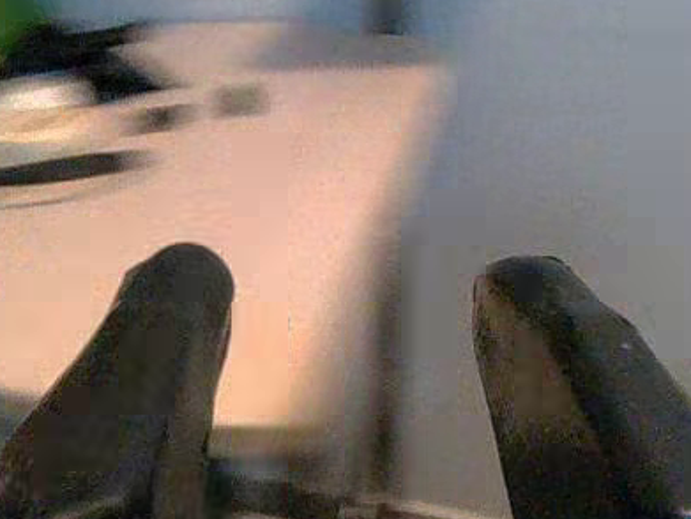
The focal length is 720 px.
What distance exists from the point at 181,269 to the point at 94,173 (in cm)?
30.9

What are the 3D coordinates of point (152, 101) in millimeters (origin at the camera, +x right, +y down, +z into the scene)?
(-132, -108, 480)

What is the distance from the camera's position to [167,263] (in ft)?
0.298

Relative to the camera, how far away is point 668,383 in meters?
0.072

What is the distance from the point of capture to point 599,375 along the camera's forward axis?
71 mm

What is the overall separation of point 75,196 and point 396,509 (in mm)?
695

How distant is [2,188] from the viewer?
36.4 cm

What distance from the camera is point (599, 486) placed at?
0.217ft

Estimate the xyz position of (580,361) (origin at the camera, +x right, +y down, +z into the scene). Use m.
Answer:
(0.023, 0.010, 0.073)

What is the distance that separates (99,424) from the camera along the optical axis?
6.2 cm

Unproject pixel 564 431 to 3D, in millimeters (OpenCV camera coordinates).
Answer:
(21, 17, 74)

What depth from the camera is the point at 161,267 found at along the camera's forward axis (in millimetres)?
90

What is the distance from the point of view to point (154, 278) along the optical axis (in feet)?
0.284

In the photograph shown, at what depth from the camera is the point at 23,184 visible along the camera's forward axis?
36.6 centimetres
